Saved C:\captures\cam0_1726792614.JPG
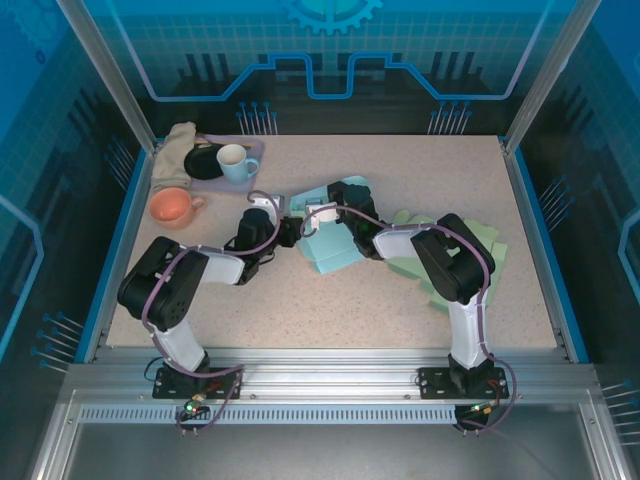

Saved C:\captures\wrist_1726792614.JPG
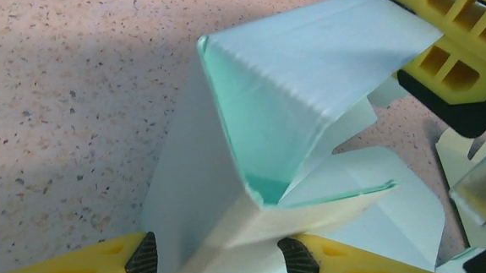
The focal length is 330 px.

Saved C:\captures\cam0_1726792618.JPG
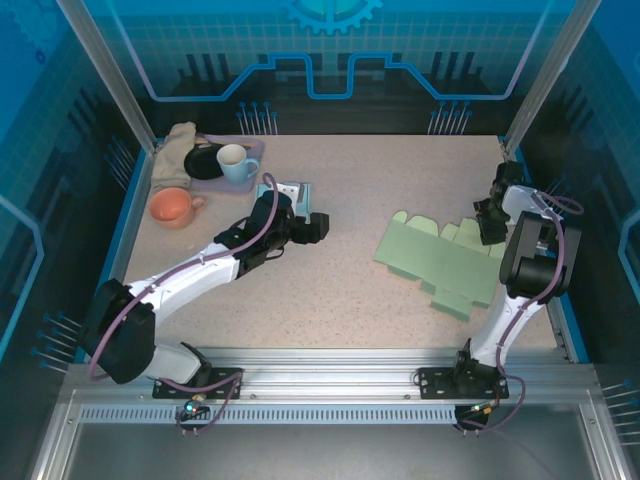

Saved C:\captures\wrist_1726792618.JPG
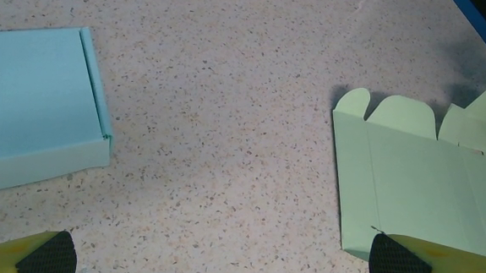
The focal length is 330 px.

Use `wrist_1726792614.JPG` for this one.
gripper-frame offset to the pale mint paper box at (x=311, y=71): Right by 0.02 metres; up by 0.05 metres; forward by 0.01 metres.
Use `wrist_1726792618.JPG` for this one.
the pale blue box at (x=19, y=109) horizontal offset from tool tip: Left by 0.14 metres.
